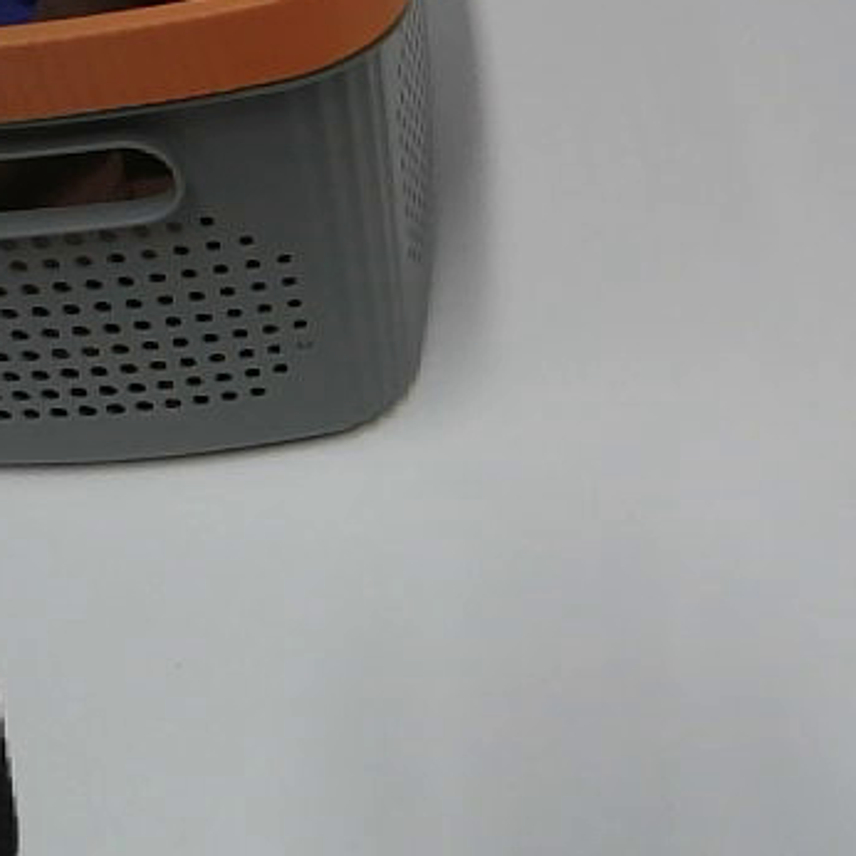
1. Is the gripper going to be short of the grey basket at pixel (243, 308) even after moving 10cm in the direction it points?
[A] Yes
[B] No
A
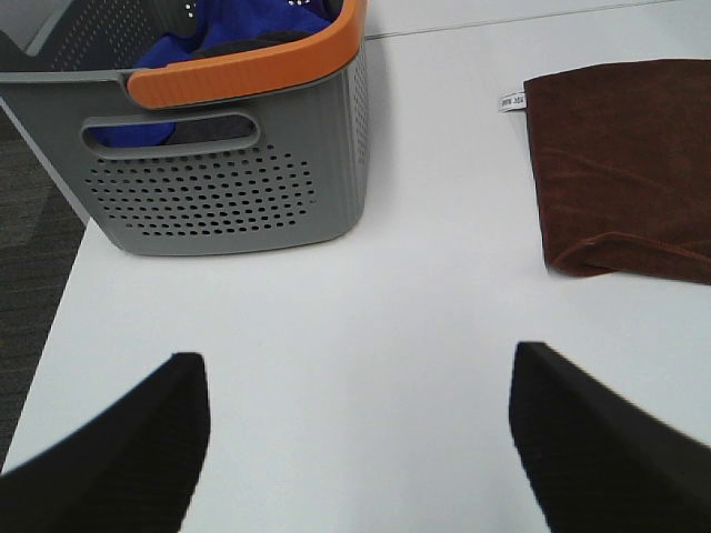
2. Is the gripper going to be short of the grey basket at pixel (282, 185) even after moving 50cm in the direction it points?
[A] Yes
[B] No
B
